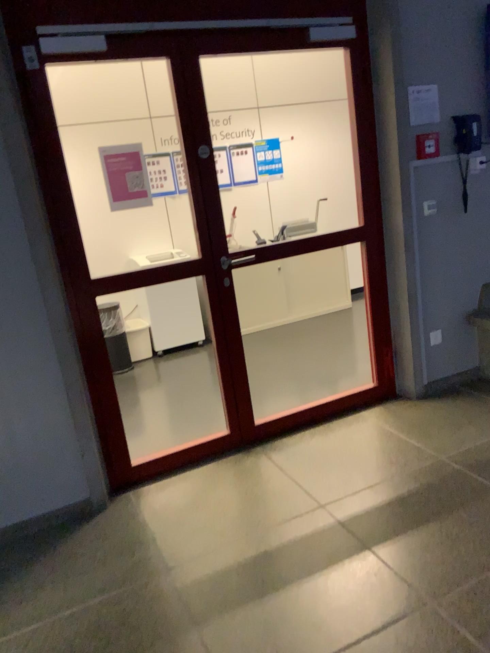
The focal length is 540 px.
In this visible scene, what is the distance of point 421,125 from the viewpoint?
3059 mm

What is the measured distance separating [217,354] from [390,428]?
1.07 metres

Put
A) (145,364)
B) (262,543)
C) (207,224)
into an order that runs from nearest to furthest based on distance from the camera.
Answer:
(262,543) → (207,224) → (145,364)

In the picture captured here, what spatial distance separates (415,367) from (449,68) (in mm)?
1755

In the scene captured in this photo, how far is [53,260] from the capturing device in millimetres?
2424

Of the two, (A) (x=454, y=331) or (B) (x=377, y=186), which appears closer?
(B) (x=377, y=186)

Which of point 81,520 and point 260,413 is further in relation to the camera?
point 260,413

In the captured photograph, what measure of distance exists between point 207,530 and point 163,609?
1.49 ft

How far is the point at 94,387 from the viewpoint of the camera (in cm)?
263

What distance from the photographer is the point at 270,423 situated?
308 cm

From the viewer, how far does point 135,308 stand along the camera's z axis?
490 cm

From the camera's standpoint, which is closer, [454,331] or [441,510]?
[441,510]

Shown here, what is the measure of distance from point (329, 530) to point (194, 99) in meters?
2.07

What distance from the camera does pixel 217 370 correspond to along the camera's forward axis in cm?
290

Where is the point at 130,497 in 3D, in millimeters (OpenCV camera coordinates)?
(-571, 895, 2711)

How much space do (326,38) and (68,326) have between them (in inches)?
77.0

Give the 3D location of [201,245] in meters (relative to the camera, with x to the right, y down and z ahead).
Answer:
(-0.22, -0.39, 2.80)

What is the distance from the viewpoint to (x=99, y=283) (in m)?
2.61

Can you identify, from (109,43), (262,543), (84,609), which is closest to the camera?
(84,609)

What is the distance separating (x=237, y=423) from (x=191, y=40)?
1.96m

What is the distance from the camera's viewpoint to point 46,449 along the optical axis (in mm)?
2508

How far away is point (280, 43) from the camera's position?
270 centimetres

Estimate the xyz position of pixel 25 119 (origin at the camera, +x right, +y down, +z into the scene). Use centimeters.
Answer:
(-92, -84, 228)
